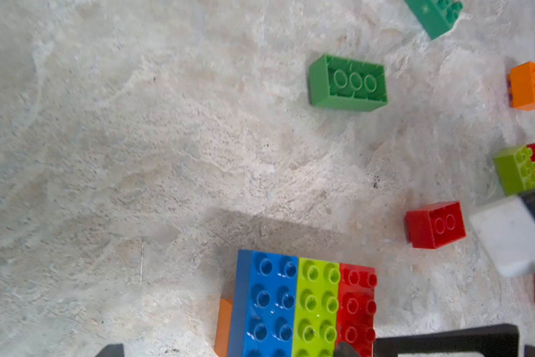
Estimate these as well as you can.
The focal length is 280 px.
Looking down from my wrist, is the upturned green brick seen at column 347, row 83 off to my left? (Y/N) N.
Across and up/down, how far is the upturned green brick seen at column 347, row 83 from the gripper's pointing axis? Right 0.093 m; up 0.059 m.
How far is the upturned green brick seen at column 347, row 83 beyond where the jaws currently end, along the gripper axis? 0.169 m.
